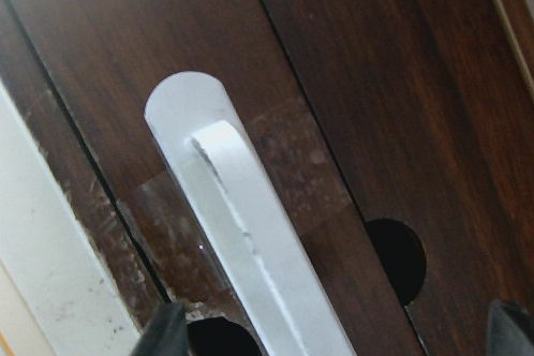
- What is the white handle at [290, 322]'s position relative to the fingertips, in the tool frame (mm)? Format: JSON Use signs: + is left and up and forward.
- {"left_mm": 14, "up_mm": -4, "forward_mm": -5}
